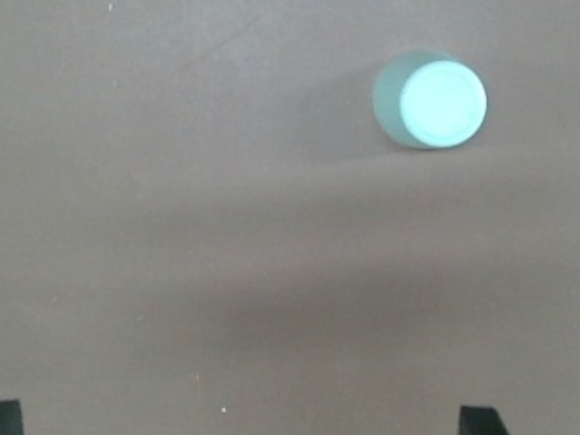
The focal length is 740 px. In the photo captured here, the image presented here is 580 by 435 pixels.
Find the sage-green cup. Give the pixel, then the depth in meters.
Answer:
(434,102), 0.466 meters

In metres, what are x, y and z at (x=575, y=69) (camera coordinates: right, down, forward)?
(0.215, -0.112, 0.546)

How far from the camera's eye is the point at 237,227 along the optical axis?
57.3cm

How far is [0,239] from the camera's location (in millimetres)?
577

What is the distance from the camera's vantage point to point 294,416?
60.2cm

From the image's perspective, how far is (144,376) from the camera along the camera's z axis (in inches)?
23.51

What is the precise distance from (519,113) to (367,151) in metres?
0.119

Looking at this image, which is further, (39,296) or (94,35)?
(39,296)

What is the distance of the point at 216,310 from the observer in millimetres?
586

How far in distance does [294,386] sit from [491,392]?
6.14 inches

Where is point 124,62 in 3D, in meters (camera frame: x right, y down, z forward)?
(-0.124, -0.117, 0.549)

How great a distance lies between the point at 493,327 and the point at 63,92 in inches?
14.87

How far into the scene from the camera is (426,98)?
466mm

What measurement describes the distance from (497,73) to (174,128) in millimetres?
247

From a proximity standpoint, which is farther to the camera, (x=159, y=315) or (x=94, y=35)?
(x=159, y=315)

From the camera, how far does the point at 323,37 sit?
0.544 meters

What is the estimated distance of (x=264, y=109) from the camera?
1.820 feet
